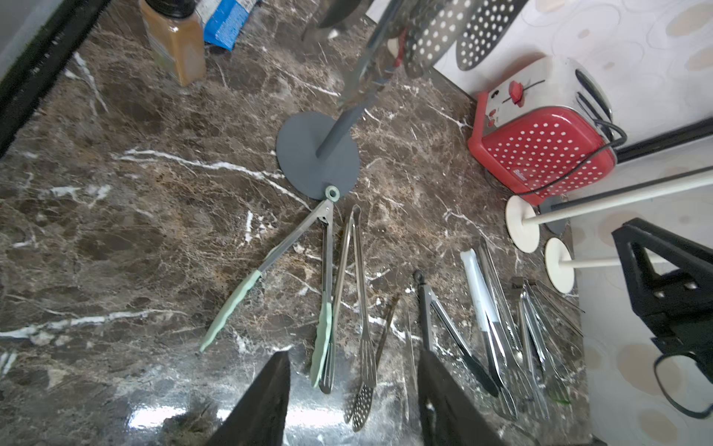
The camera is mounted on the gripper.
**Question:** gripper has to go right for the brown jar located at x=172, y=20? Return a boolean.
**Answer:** False

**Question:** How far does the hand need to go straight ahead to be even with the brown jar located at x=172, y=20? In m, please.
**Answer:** About 0.241 m

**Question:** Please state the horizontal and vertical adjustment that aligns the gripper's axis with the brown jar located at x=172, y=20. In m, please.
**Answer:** 0.179 m left, 0.144 m up

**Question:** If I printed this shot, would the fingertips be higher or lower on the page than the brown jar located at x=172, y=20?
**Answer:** Lower

